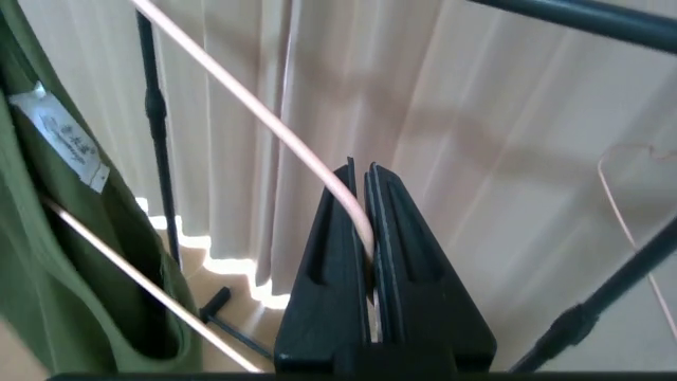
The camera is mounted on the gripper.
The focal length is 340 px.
Q1. depth of the point at 70,16
I need it in centimetres. Tell me briefly.
A1. Roughly 78 centimeters from the viewpoint.

Q2. depth of the point at 610,71
I need it in centimetres. Tell me briefly.
A2. Roughly 45 centimeters from the viewpoint.

Q3. depth of the point at 235,41
I need it in centimetres. Tell me briefly.
A3. Roughly 66 centimeters from the viewpoint.

